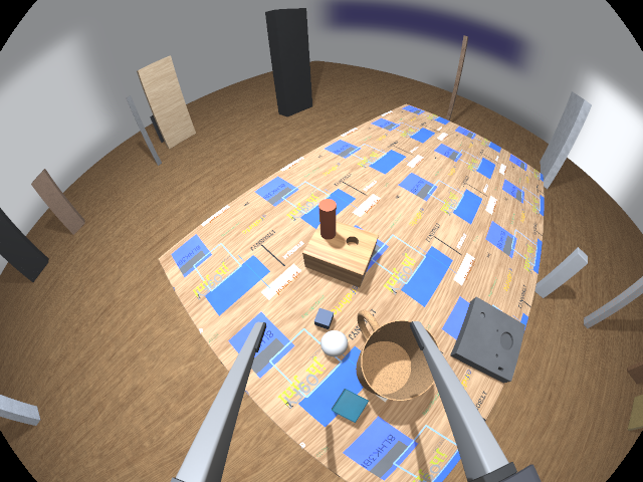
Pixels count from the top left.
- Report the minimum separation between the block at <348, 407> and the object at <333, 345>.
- 4.9 cm.
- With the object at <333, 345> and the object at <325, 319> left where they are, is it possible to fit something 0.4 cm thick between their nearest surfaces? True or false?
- True.
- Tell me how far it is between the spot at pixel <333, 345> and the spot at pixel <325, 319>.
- 4.7 cm.
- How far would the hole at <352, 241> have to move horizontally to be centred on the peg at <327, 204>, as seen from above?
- 4.4 cm.
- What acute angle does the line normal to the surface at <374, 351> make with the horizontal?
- 89°.
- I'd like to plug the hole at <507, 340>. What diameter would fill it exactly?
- 3.3 cm.
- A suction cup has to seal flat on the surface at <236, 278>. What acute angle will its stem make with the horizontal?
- 90°.
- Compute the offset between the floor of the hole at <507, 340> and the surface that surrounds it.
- 0.5 cm.
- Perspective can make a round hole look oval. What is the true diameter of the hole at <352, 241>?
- 2.1 cm.
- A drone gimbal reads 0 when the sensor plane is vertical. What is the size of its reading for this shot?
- 54°.
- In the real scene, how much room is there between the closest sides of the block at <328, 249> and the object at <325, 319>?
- 6.5 cm.
